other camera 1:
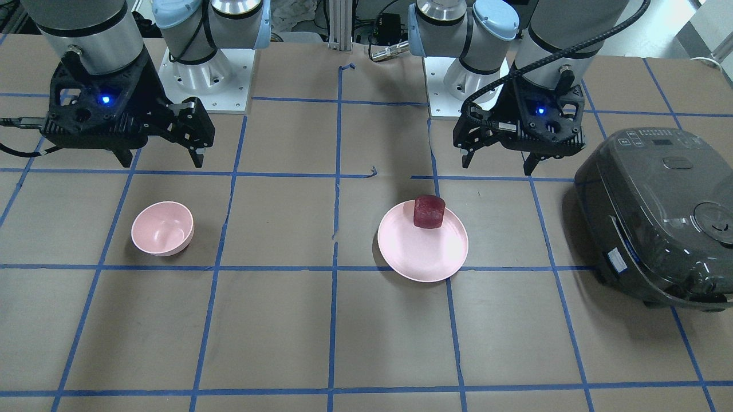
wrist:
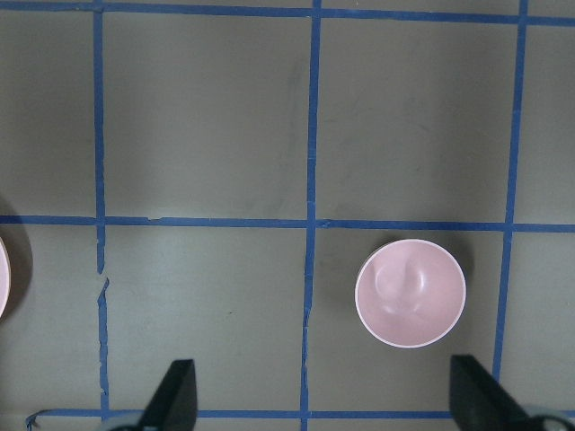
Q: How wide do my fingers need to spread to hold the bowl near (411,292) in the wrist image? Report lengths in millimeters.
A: about 117 mm
